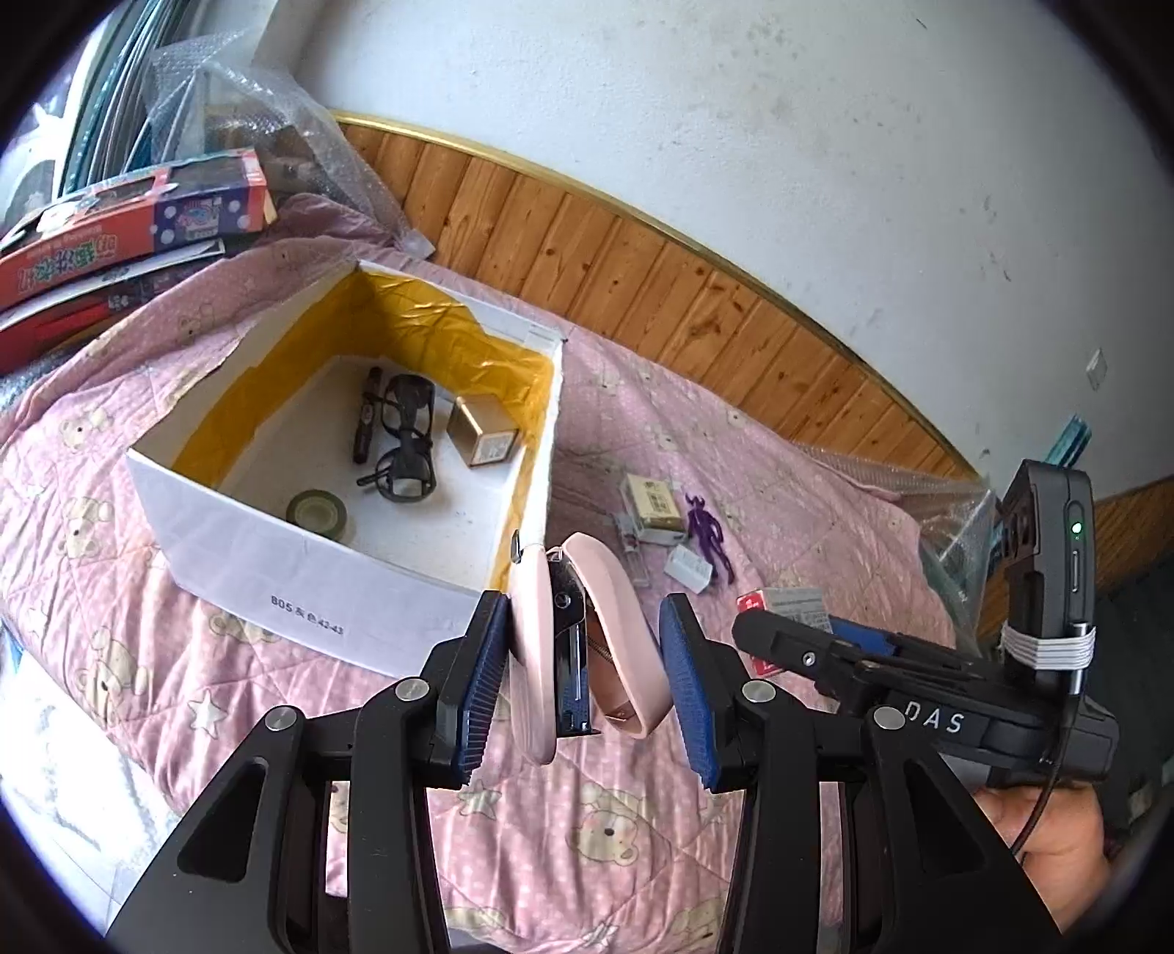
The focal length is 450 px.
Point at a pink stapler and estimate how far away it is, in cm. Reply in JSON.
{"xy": [585, 643], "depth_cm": 11.0}
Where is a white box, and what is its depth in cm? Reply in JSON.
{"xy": [397, 588], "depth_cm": 18.4}
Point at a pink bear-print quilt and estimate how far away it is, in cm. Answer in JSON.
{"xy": [601, 849], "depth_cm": 22.1}
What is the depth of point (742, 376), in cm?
78.1
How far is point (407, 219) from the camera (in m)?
0.671
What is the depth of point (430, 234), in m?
0.688
